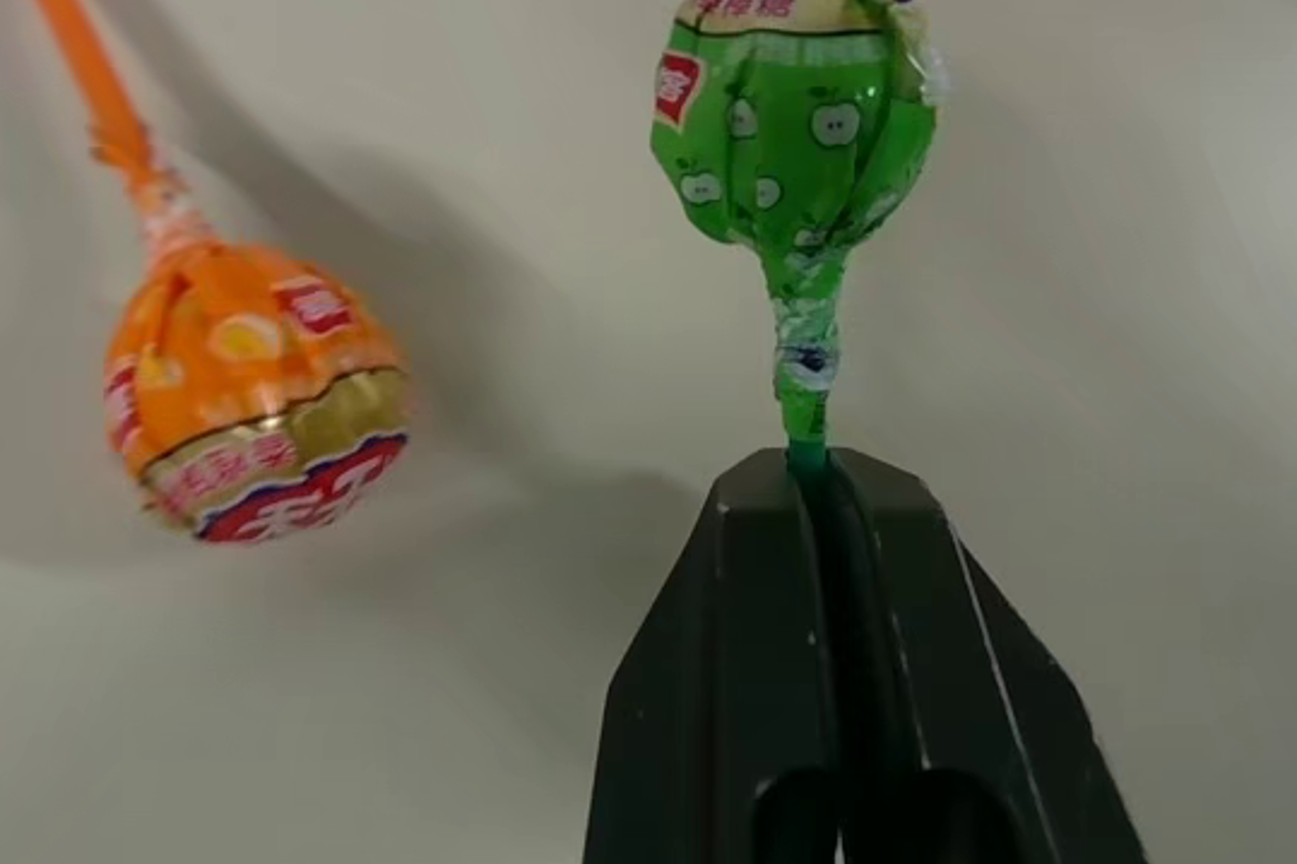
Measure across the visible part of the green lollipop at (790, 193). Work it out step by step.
Actual span ~ 2.3 cm
Opposite edges: (651, 143), (880, 226)
Apparent span = sqrt((880 - 651)**2 + (226 - 143)**2) = 244 px
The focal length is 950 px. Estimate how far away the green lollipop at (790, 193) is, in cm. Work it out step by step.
Distance from the camera = focal length * actual span / apparent span = 950 * 2.3 / 244 = 9.0 cm
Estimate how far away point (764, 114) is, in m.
0.08
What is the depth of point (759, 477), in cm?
8.7
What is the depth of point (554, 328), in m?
0.11
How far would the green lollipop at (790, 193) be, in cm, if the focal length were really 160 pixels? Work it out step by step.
Distance from the camera = focal length * actual span / apparent span = 160 * 2.3 / 244 = 1.5 cm
